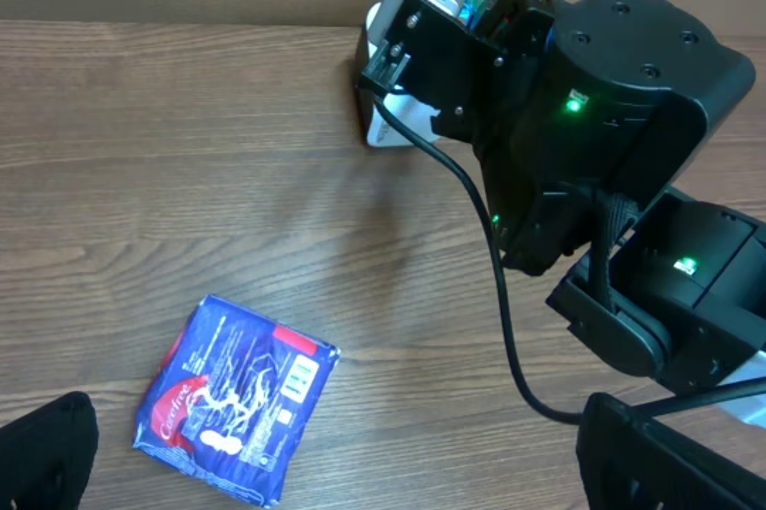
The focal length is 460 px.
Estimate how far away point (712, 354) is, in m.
0.189
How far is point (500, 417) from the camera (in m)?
0.436
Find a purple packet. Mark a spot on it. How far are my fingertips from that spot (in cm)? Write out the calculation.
Where the fingertips would meet: pixel (325, 419), depth ≈ 9.5 cm
Purple packet: pixel (229, 405), depth ≈ 33.9 cm
Ahead = object depth − fingertip depth = 33.9 − 9.5 = 24.4 cm
Right of the fingertips ≈ -7.4 cm
Down from the fingertips ≈ 7.7 cm
Distance = √(ahead² + right² + down²) = √(24.4² + (-7.4)² + 7.7²) = 26.6 cm
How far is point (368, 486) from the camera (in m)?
0.398
